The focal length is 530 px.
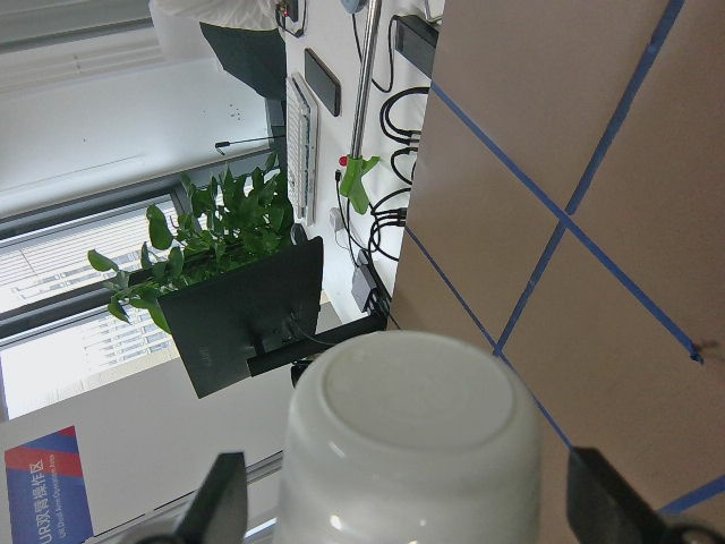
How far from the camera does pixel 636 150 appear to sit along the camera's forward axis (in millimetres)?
397

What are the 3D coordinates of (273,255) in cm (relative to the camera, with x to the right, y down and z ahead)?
(-16.6, -3.0, 95.9)

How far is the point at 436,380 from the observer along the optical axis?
0.408 feet

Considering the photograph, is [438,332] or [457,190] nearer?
[457,190]

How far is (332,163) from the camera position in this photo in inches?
47.34

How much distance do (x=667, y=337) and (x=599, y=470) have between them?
0.353 meters

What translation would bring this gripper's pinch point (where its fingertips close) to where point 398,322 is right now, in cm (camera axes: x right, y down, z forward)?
(4.9, 3.4, 80.2)

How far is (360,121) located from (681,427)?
0.609 meters

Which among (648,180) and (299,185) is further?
(299,185)

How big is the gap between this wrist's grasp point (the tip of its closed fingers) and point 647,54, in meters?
0.344

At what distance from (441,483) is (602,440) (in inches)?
20.35

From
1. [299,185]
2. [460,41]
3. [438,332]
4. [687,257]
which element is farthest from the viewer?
[299,185]

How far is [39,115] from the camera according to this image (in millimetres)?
3176

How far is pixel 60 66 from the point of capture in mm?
3055

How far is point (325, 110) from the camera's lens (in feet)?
3.715

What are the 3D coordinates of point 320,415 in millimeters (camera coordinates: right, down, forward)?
(-10, 32, 119)

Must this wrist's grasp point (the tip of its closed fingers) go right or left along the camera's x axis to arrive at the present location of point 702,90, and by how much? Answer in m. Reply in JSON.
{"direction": "right", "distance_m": 0.205}

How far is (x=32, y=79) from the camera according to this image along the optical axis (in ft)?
9.975

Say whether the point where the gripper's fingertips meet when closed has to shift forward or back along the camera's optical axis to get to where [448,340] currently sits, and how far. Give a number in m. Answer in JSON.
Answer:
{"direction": "back", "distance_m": 0.026}

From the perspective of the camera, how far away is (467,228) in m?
0.645

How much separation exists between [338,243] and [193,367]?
463mm

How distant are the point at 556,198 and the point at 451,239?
211 mm

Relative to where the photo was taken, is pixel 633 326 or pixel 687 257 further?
pixel 633 326

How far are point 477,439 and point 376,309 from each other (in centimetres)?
108.6

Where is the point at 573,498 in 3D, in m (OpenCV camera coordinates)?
(0.056, 0.060, 0.140)

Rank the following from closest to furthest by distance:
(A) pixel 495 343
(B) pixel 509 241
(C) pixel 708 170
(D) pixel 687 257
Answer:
(C) pixel 708 170 → (D) pixel 687 257 → (B) pixel 509 241 → (A) pixel 495 343

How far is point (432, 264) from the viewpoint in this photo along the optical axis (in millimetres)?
764
